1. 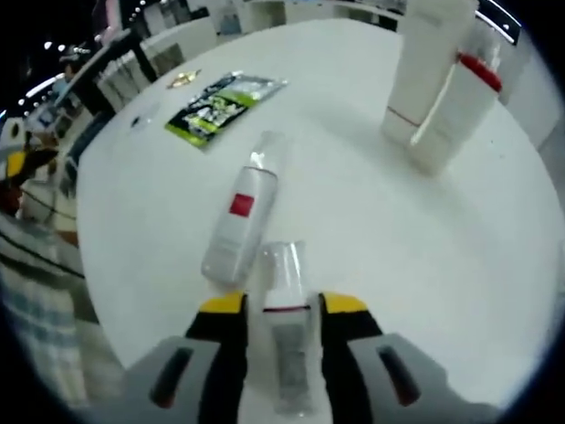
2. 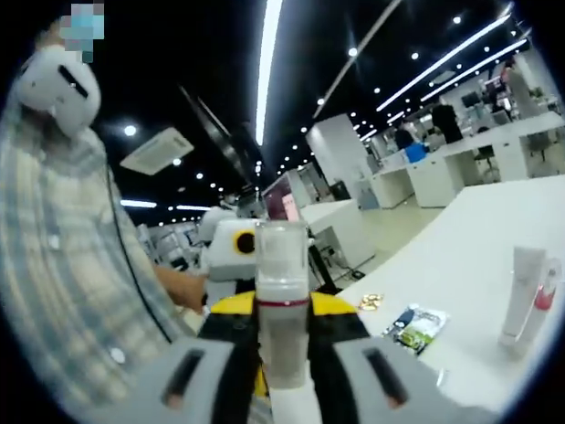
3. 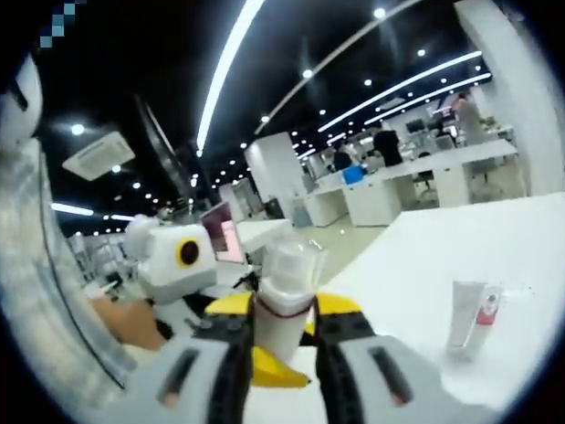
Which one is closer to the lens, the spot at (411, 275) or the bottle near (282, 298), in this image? the bottle near (282, 298)
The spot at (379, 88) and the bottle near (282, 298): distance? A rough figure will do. 558cm
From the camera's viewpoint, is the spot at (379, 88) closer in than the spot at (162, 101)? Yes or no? no
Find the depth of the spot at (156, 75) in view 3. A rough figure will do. 142cm
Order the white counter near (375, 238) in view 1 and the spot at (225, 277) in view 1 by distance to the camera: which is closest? the spot at (225, 277) in view 1
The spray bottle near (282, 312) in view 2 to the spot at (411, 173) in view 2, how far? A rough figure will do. 320cm
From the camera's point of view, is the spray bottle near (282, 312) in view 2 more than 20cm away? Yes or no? no
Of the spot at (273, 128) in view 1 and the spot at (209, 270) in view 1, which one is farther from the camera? the spot at (273, 128) in view 1
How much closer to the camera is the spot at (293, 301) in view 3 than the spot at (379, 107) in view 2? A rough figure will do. 465cm
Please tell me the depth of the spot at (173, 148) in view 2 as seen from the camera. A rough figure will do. 250cm
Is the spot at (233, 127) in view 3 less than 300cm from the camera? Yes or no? no
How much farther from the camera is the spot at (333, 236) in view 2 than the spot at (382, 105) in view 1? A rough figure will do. 188cm
